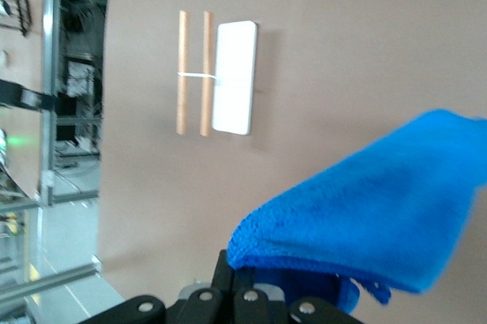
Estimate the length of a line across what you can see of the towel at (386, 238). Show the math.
Physical size ≈ 7.6 cm
Edge pixels: (343, 160), (417, 293)
Size in pixels = sqrt((417 - 343)^2 + (293 - 160)^2) = 152 px
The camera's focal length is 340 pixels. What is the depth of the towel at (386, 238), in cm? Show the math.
Distance from the camera = focal length * physical size / size in pixels = 340 * 7.6 / 152 = 17.0 cm
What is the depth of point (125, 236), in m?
1.143
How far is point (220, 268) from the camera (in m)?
0.140
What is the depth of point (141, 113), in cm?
103.3
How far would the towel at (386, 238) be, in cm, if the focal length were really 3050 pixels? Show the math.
Distance from the camera = focal length * physical size / size in pixels = 3050 * 7.6 / 152 = 152.5 cm
